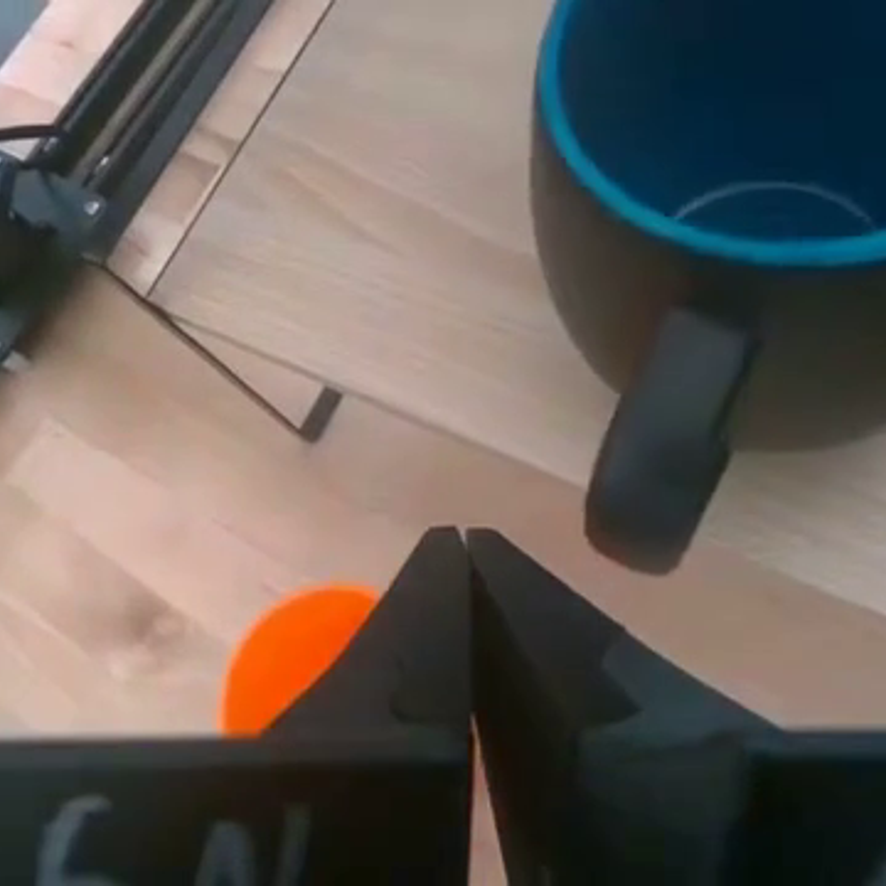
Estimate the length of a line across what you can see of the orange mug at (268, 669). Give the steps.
Physical span ≈ 6.9 cm
Edges: (219, 724), (344, 585)
Apparent span = sqrt((344 - 219)^2 + (724 - 585)^2) = 187 px
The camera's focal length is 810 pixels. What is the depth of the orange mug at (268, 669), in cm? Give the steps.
Distance from the camera = focal length * physical span / apparent span = 810 * 6.9 / 187 = 29.9 cm
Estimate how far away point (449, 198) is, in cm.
27.4
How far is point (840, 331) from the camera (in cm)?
12.7
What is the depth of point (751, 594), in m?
0.34
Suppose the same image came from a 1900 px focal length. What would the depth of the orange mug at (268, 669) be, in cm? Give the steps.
Distance from the camera = focal length * physical span / apparent span = 1900 * 6.9 / 187 = 70.1 cm
